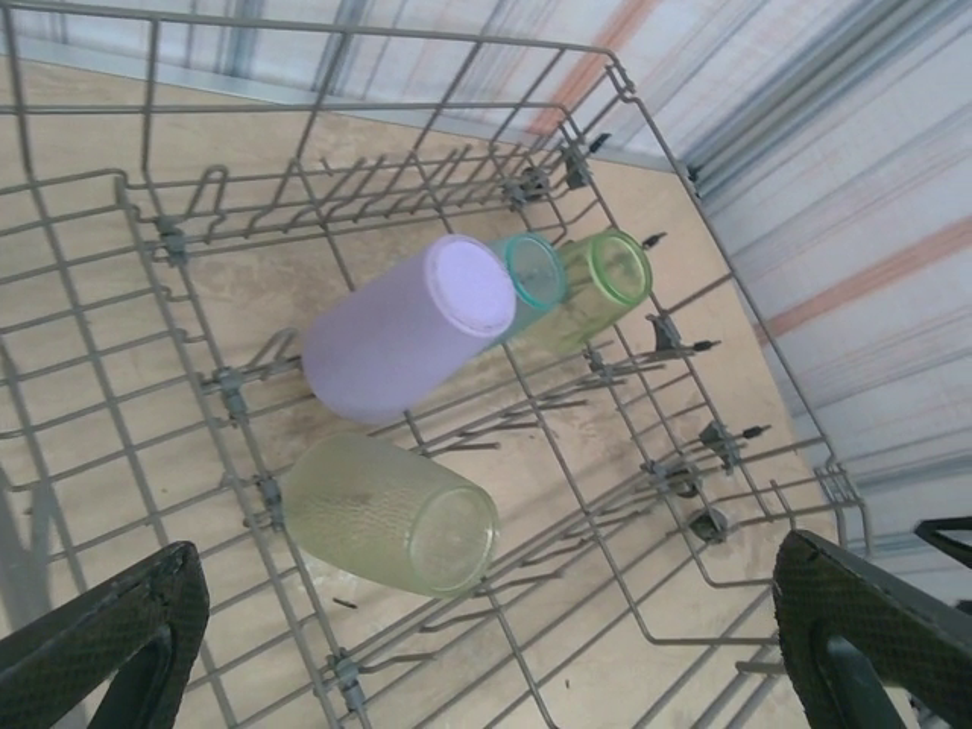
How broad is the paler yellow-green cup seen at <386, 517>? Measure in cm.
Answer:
6.9 centimetres.
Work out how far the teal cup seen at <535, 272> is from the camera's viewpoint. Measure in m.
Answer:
0.392 metres.
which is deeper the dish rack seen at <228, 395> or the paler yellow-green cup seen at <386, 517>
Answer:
The dish rack.
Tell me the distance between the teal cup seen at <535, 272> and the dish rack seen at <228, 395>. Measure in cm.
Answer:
21.6 centimetres.
